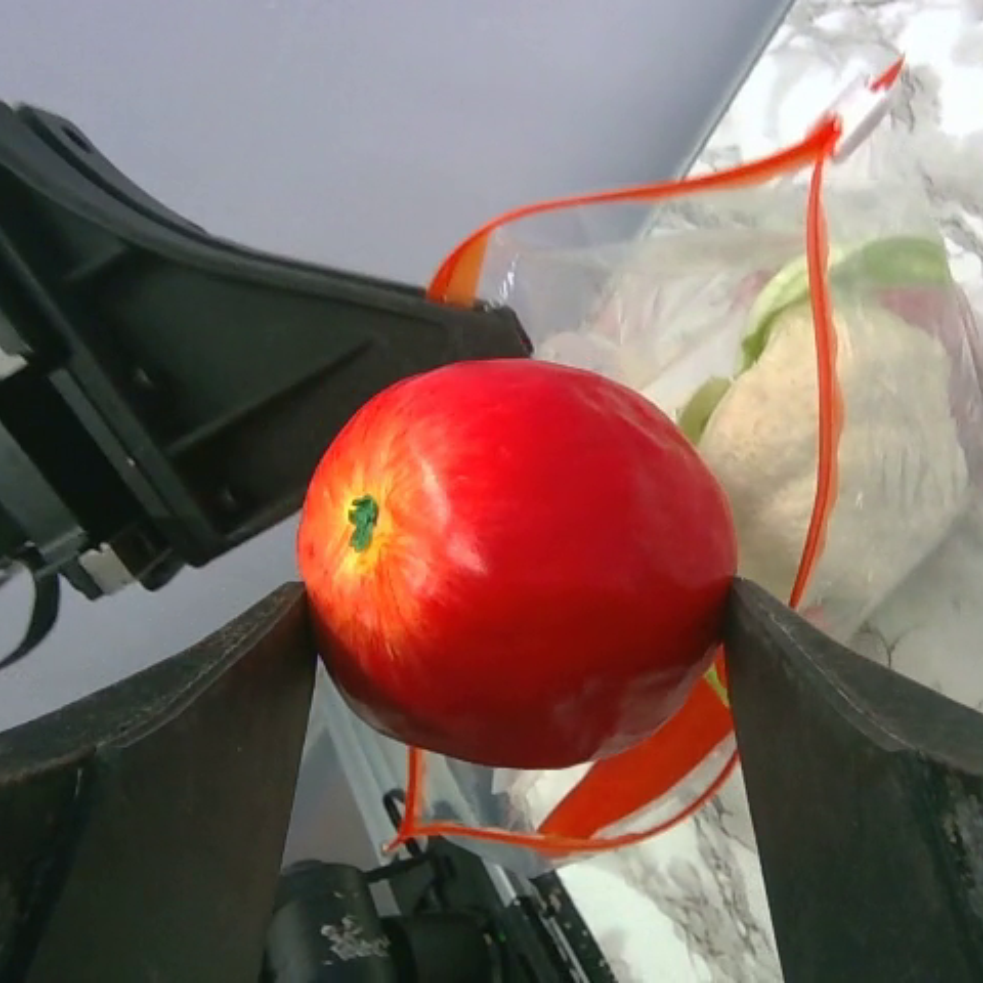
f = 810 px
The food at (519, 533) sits 36 millimetres from the gripper's fingertips.
